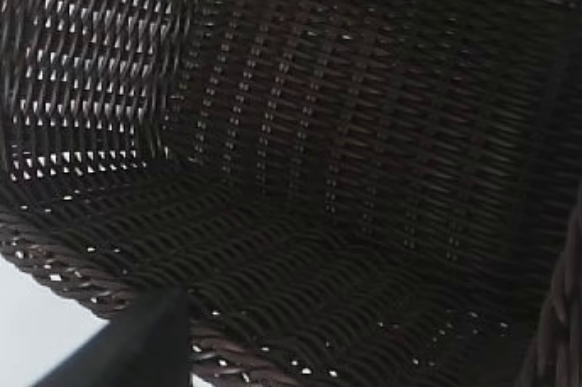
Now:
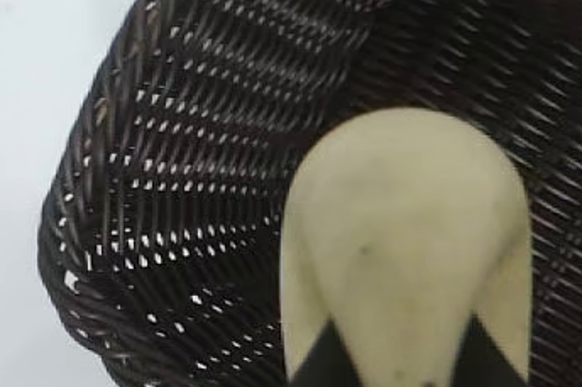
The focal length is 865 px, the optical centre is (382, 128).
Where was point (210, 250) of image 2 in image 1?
[98, 169]
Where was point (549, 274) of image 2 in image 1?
[337, 122]
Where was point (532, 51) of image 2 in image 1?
out of view
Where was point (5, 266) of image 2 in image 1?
out of view
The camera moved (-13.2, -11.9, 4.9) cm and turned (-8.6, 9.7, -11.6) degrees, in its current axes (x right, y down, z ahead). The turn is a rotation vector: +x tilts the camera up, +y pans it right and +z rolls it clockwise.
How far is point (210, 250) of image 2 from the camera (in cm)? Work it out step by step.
Same point in image 1: (98, 169)
Lens distortion: small
Corrected for the turn = (98, 169) rotated by (8.6, -9.7, 11.6) degrees = (-67, -41)
Shift in y = -41 - 250 = -291 px
Pixels from centre = -41 - 128 = -169 px
Depth = (focal length * move down - pixels from centre * move ahead) / shift = (865 * (-11.9) - (-169) * 4.9) / (-291) = (-10293.5 - (-828.1)) / (-291) = -9465.4 / (-291) = 32.5 cm
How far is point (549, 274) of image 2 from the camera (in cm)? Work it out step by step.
Same point in image 1: (337, 122)
Lens distortion: small
Corrected for the turn = (337, 122) rotated by (8.6, -9.7, 11.6) degrees = (202, -35)
Shift in x = 202 - 549 = -347 px
Pixels from centre = 202 - 382 = -180 px
Depth = (focal length * move right - pixels from centre * move ahead) / shift = (865 * (-13.2) - (-180) * 4.9) / (-347) = (-11418 - (-882)) / (-347) = -10536 / (-347) = 30.4 cm
